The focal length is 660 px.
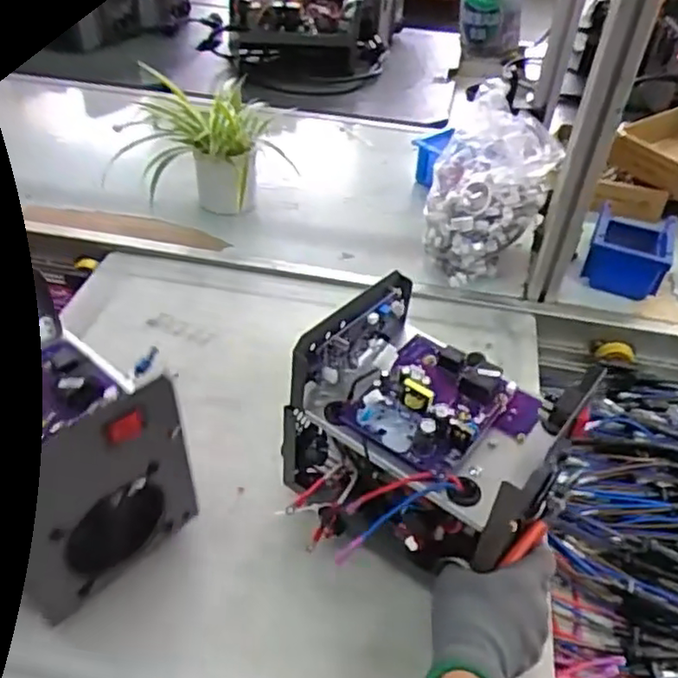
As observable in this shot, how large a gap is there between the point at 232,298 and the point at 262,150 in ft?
1.020

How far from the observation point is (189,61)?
5.597 ft

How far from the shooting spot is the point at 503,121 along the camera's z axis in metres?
0.940

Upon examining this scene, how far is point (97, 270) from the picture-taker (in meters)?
0.957

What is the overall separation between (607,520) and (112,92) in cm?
119.8

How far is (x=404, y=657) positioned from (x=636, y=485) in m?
0.361

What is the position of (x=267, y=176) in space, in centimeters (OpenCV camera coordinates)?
(-12.4, -28.3, 115.4)

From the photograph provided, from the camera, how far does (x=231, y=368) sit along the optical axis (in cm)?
83.0

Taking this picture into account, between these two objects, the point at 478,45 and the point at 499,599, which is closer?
the point at 499,599

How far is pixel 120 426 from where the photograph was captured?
0.477m

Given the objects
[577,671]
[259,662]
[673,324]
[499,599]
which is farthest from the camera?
[673,324]

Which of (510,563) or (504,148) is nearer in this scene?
(510,563)

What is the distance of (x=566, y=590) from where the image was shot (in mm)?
686

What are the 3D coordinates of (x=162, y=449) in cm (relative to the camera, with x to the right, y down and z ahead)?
(-14.5, 9.0, 54.1)

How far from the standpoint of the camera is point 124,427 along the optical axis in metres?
0.478

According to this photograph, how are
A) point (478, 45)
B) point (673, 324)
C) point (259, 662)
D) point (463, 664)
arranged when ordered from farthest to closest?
1. point (673, 324)
2. point (478, 45)
3. point (259, 662)
4. point (463, 664)

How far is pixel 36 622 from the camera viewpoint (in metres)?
0.542

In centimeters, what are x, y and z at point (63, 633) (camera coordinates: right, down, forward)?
(-22.7, 24.3, 54.6)

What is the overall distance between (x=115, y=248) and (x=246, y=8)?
3.232ft

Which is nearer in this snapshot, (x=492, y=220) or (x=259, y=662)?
(x=259, y=662)

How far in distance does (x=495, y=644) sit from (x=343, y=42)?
1519mm

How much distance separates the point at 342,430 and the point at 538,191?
0.532 meters

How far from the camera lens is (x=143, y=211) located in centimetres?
108.1
